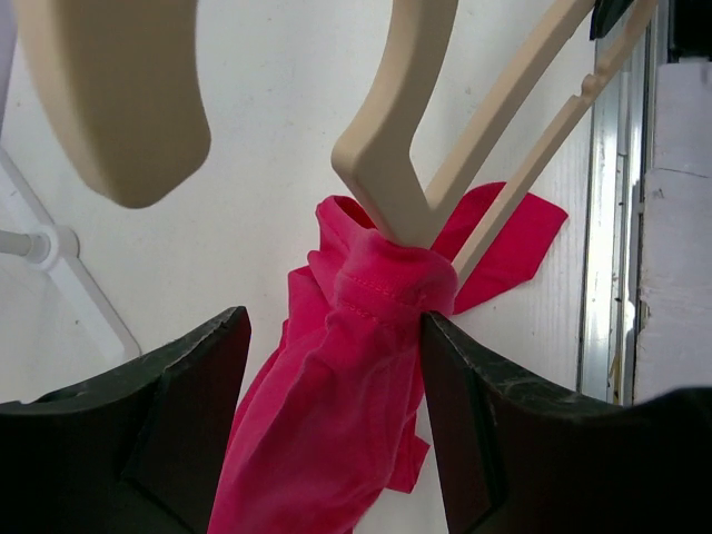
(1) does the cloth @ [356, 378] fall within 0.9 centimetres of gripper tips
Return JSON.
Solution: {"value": false}
